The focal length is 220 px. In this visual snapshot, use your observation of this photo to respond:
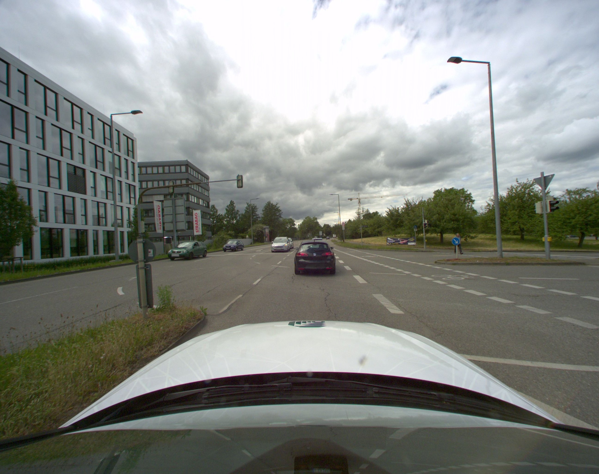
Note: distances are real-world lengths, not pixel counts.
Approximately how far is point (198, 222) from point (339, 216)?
2689 cm

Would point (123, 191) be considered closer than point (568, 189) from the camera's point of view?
No

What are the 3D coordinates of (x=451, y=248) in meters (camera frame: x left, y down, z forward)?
(-16.55, 1.43, 25.06)

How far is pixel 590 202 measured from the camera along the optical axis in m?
21.8

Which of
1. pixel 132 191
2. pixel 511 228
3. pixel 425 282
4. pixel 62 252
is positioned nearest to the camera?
pixel 425 282

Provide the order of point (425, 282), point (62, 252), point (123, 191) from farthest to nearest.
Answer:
1. point (123, 191)
2. point (62, 252)
3. point (425, 282)

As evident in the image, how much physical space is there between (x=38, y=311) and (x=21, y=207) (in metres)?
16.6

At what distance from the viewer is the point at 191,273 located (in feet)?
35.4

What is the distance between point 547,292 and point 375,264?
704 centimetres

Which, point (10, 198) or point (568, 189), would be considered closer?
point (10, 198)

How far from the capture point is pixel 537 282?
6929mm

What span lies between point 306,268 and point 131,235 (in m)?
26.3

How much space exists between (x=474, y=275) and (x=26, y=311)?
13.3 m

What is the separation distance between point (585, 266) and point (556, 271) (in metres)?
2.98

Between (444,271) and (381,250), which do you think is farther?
(381,250)

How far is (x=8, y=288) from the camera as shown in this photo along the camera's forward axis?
324 inches

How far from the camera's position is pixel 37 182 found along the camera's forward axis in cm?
2120

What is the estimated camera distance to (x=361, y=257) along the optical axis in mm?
17105

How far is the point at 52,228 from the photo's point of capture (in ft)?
73.3

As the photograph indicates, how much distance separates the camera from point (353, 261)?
14169 mm

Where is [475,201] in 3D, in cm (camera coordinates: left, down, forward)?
(-3237, -634, 4234)

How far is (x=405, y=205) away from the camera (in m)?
35.9

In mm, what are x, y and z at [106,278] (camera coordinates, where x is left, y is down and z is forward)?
(8780, 1868, 9966)
